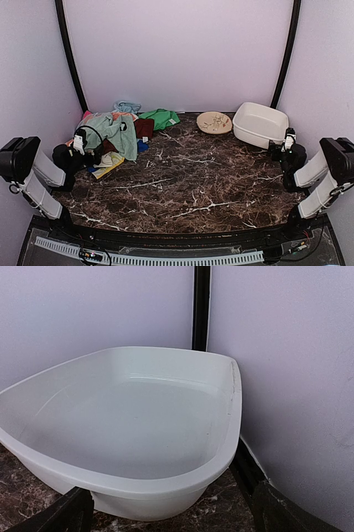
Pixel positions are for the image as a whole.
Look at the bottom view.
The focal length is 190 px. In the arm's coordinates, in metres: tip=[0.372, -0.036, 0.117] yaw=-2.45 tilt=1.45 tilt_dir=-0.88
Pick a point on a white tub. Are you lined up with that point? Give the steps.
White tub: pixel (127, 426)
Going straight down, the gripper lands at: (172, 495)
Offset right in the picture: about -0.073 m
Offset up in the picture: about 0.179 m
Picture right, in the arm's axes = (cos(yaw), sin(yaw)) = (cos(-2.45), sin(-2.45)) = (-0.770, -0.638)
Picture up, in the arm's axes = (-sin(yaw), cos(yaw)) = (0.638, -0.770)
Move = offset right * picture right + offset up * picture up = -0.073 * (-0.770, -0.638) + 0.179 * (0.638, -0.770) = (0.170, -0.091) m
New position = tip + move = (0.372, -0.036) + (0.170, -0.091) = (0.542, -0.127) m
Distance to move = sqrt(0.170^2 + (-0.091)^2) = 0.193 m
Lined up (within 0.02 m)? 0.193 >= 0.02, so no
